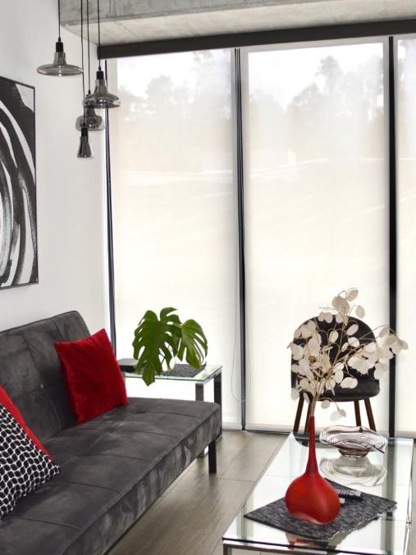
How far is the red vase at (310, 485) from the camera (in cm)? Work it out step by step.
Opposite edges: (309, 417), (338, 514)
Actual span: about 36.5 cm
Apparent span = sqrt((338 - 309)^2 + (514 - 417)^2) = 101 px
Focal length: about 680 px
Distance from the camera = focal length * actual span / apparent span = 680 * 36.5 / 101 = 245.7 cm
